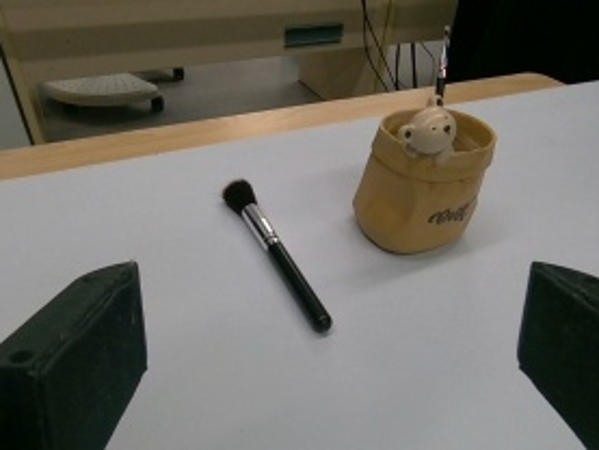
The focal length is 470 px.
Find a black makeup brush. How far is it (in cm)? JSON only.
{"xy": [275, 254], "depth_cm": 30.8}
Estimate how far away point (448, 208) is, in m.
0.30
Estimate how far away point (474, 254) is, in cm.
33.2
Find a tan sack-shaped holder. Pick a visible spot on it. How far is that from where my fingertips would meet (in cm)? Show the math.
Where the fingertips would meet: at (324, 290), depth ≈ 11.4 cm
Tan sack-shaped holder: at (422, 187), depth ≈ 29.1 cm
Ahead = object depth − fingertip depth = 29.1 − 11.4 = 17.7 cm
Right of the fingertips ≈ 7.6 cm
Down from the fingertips ≈ -5.2 cm
Total distance = √(ahead² + right² + down²) = √(17.7² + 7.6² + (-5.2)²) = 20.0 cm
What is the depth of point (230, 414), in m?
0.23
